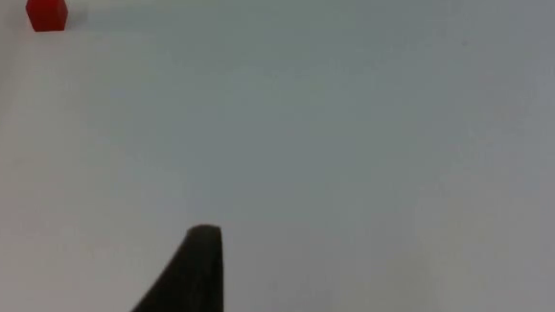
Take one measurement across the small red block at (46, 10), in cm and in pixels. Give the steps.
Actual size ≈ 3.7 cm
Opposite edges: (26, 10), (66, 10)
Size in the image = 66 - 26 = 40 px
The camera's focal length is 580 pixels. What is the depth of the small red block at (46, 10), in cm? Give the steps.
Depth = focal length * actual size / size in the image = 580 * 3.7 / 40 = 53.6 cm
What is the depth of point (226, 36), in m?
0.566
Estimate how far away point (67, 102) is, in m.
0.512
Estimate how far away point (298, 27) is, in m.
0.574
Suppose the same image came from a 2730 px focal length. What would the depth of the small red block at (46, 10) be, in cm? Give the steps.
Depth = focal length * actual size / size in the image = 2730 * 3.7 / 40 = 252.5 cm
